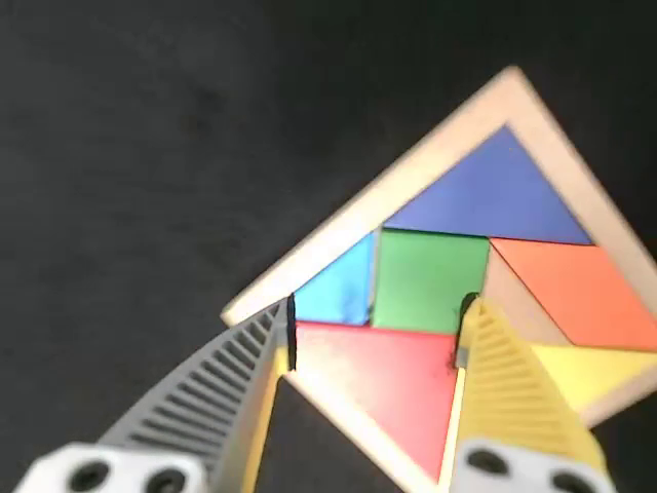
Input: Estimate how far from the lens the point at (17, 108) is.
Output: 14.9 centimeters
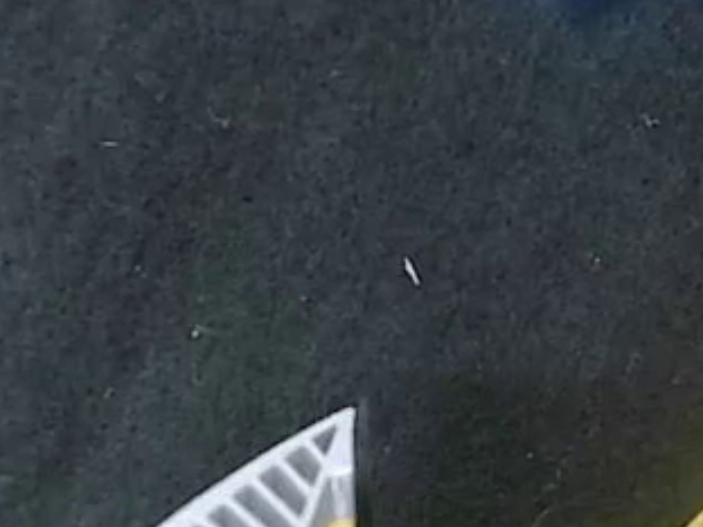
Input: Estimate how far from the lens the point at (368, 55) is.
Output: 15.0 centimeters
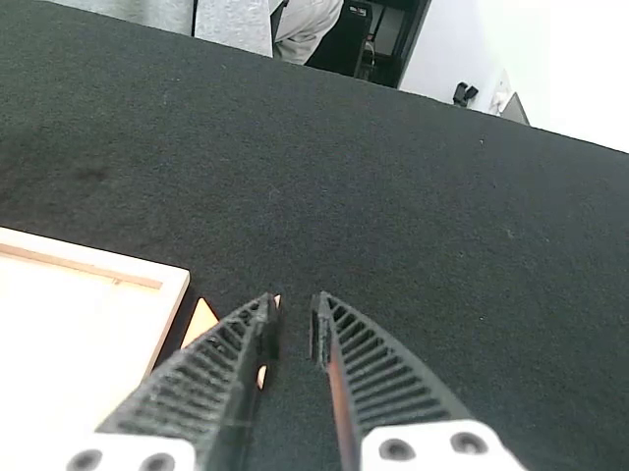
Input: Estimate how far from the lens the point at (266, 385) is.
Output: 20.1 centimeters
